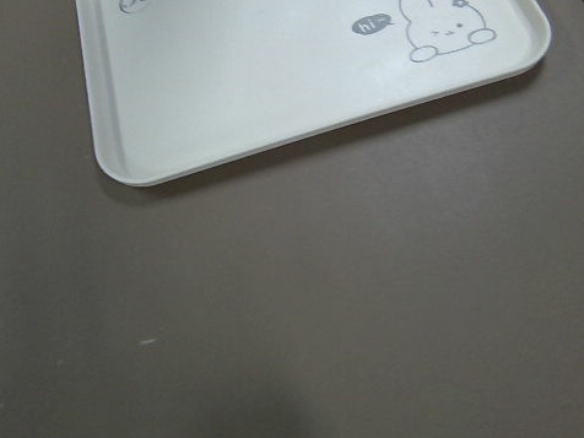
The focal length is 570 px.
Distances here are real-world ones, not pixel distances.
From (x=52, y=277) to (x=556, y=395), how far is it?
0.291m

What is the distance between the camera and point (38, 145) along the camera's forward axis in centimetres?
38.9

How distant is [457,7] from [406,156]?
12.3cm

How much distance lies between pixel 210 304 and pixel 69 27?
25.4 centimetres

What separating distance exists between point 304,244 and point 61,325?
0.151m

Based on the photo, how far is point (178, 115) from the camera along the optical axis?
383 millimetres

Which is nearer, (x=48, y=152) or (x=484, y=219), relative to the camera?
(x=484, y=219)

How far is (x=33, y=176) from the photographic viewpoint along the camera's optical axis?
0.380 metres

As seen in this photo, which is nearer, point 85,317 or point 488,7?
point 85,317

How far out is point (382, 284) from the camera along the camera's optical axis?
0.323 metres

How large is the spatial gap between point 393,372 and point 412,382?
0.036 ft

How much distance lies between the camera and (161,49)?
1.341 ft

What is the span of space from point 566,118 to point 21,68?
0.383 meters

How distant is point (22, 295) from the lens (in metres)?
0.346

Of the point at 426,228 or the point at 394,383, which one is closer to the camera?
the point at 394,383

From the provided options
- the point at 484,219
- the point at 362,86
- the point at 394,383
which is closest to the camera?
the point at 394,383

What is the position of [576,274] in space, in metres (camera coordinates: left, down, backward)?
(-0.155, 0.030, -0.313)

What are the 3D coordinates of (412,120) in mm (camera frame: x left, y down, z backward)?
(-78, -63, -363)

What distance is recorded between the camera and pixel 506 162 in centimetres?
34.4

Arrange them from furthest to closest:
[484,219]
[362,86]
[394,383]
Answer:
[362,86] → [484,219] → [394,383]

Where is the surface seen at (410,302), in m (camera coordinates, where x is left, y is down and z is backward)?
(-0.066, 0.046, -0.318)

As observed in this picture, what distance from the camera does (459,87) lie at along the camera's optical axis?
356 millimetres

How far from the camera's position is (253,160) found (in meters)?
0.365
